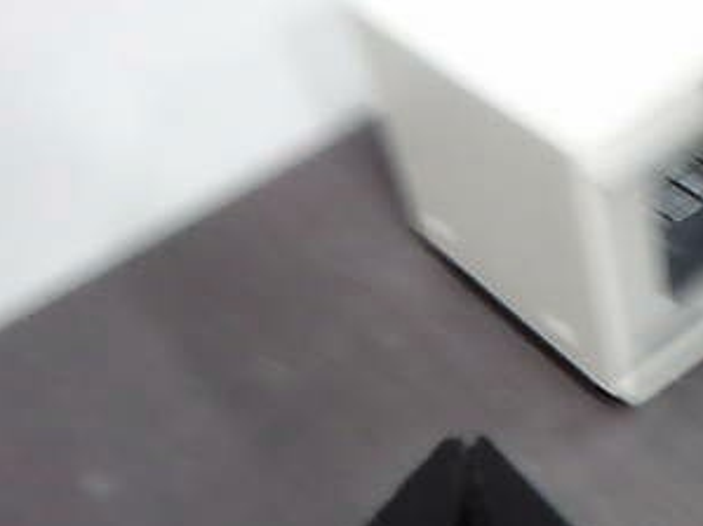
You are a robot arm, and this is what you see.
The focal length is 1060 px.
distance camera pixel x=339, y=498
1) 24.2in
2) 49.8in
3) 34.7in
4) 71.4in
1

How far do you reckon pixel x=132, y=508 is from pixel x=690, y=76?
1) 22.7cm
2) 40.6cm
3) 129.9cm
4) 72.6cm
2

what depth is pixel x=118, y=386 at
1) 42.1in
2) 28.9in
2

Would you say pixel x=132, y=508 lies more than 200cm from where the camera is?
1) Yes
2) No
2

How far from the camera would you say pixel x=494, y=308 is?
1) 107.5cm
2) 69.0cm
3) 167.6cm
2

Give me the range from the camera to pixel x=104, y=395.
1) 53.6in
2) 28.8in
2

